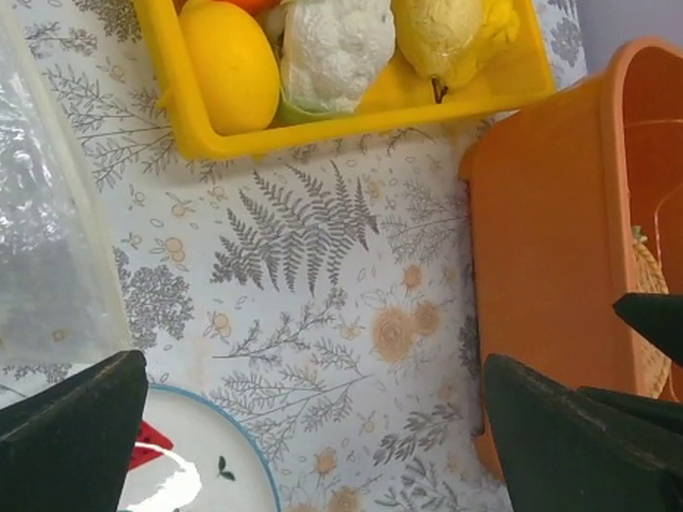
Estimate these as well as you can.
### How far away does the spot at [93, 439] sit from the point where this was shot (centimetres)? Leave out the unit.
11.1

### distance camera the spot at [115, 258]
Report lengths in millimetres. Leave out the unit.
354

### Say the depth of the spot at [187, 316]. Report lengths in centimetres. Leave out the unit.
37.6

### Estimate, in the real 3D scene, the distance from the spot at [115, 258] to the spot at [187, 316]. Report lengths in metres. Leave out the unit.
0.059

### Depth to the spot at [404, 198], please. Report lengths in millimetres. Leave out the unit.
508

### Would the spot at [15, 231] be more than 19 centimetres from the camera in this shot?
Yes

